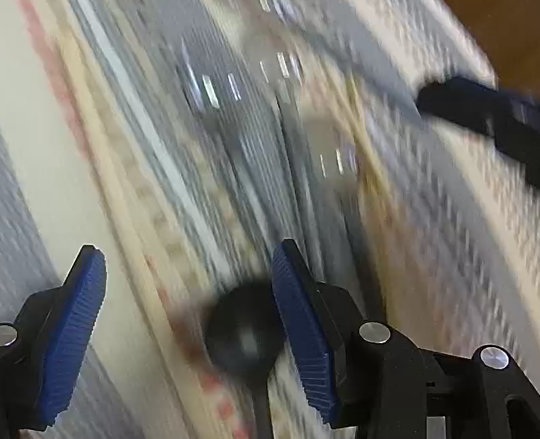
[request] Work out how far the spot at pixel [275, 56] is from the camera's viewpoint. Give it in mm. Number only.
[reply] 221
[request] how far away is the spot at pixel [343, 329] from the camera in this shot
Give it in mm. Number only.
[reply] 91
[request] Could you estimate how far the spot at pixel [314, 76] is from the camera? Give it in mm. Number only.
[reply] 230
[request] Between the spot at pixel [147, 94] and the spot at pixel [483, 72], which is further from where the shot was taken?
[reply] spot at pixel [483, 72]
